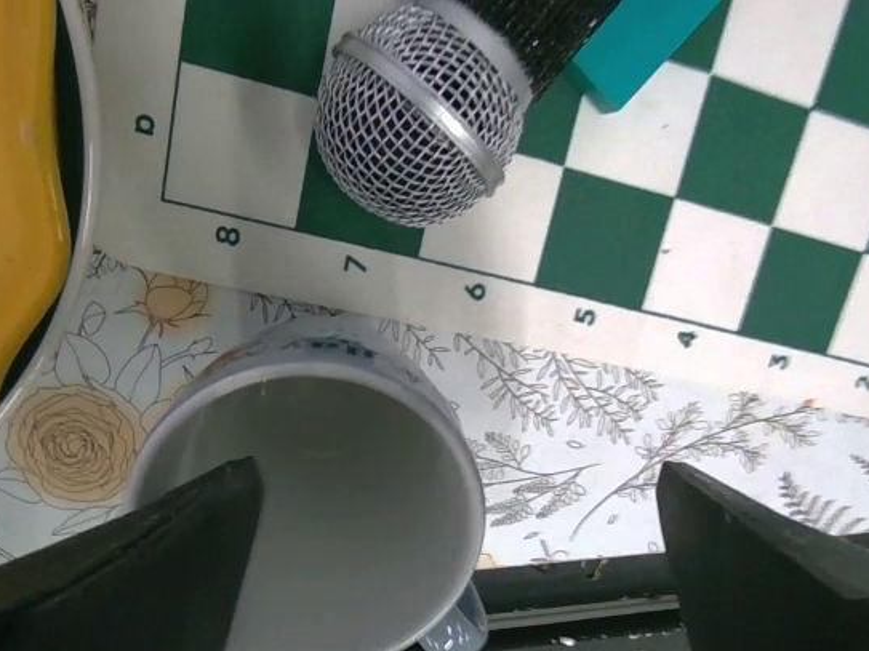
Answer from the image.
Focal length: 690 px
right or left: the chessboard at pixel (805,234) position relative to gripper in the photo? -> right
Horizontally, is the mug at pixel (316,402) to the left or right of the gripper in the frame? -> left
Using the wrist camera's axes, express the position of the microphone at pixel (437,74) relative to the mug at pixel (316,402) as left/right, up/down and forward/back distances. I need it in centimeters. -> 3.9 to the right, 7.2 up and 5.9 back
If a person carried the chessboard at pixel (805,234) to the microphone at pixel (437,74), would they be moving it farther from the camera or closer to the camera? -> closer
Please state whether the chessboard at pixel (805,234) is down or up from the microphone at pixel (437,74) in the image frame. -> down
